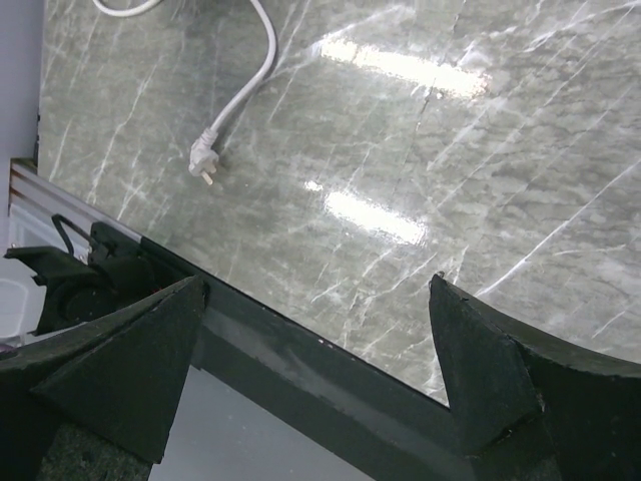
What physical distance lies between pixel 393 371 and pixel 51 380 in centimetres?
34.8

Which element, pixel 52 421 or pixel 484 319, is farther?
pixel 484 319

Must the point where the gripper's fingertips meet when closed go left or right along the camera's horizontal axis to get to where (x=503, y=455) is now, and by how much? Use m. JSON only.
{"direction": "right", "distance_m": 0.043}

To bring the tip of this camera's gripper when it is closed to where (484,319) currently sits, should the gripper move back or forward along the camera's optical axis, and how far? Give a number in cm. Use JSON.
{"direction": "back", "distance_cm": 4.9}

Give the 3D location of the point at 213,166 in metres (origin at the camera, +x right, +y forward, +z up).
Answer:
(-0.121, 0.418, 0.076)

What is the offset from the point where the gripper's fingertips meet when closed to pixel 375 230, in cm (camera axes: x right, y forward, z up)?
(4.9, 21.4, 2.5)

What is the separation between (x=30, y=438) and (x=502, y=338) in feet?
0.304

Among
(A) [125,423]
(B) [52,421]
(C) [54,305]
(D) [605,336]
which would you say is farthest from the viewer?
(C) [54,305]

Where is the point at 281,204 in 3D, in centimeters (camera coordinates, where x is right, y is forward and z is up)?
(-4.7, 40.0, 3.4)

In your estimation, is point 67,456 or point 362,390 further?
point 362,390

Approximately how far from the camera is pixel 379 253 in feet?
1.200

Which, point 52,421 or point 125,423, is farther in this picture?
point 125,423

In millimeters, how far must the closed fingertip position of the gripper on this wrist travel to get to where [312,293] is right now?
258

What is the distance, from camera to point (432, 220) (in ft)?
1.114

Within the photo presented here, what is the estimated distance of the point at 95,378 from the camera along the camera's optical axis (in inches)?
3.27

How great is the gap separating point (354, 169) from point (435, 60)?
11.2 centimetres

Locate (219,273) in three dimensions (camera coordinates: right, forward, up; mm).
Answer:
(-125, 454, -40)

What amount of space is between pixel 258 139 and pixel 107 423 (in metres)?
0.342

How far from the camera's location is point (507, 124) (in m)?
0.302

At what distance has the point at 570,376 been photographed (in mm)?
62

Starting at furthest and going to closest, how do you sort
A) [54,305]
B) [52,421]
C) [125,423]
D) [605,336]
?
[54,305]
[605,336]
[125,423]
[52,421]

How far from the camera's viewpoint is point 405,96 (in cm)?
33.0

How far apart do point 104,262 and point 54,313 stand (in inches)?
3.49

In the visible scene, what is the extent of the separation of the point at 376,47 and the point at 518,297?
0.240 m

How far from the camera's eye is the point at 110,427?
3.48 inches

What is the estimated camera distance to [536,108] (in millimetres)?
291

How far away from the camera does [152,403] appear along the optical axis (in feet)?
0.358
